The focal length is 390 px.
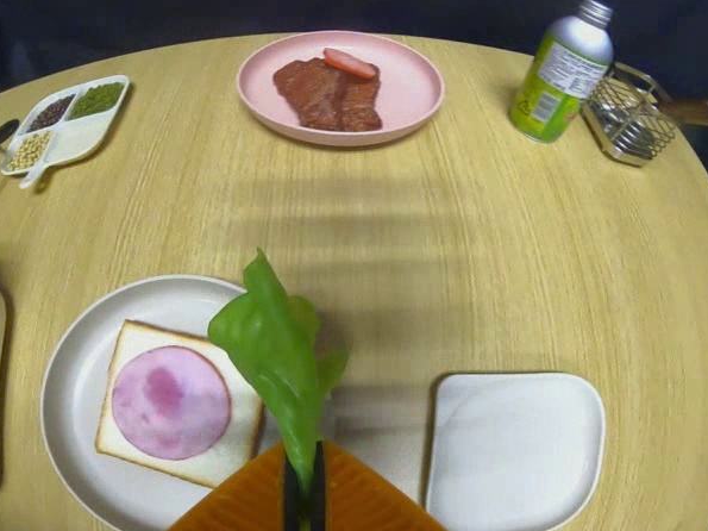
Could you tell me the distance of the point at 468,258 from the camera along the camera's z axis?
30.1 cm

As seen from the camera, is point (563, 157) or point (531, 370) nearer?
point (531, 370)

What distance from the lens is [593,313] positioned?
0.28 metres

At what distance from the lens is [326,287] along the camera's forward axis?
0.932ft

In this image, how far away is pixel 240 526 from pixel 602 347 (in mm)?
306

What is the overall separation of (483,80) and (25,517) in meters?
0.72

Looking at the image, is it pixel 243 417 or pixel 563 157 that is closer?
pixel 243 417

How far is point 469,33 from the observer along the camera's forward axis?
50.0cm

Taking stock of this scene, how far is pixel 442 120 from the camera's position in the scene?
379 mm

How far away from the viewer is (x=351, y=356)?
261mm

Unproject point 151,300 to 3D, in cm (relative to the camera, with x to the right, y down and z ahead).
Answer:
(-14.3, 2.7, 25.0)

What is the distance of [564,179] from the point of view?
0.35 meters

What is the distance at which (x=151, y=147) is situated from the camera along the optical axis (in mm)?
346

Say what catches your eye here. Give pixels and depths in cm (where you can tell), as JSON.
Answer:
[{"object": "emptied tray", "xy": [512, 453], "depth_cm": 22.9}, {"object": "plate", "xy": [76, 404], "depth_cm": 21.3}, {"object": "bread", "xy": [177, 404], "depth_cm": 20.9}, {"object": "table", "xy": [488, 237], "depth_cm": 31.2}, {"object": "greens", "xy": [275, 351]}]

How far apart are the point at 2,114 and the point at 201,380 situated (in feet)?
2.01

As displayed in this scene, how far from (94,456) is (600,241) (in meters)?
0.47

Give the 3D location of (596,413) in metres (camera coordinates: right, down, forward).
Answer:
(0.188, 0.121, 0.233)

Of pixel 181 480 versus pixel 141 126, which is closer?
pixel 181 480
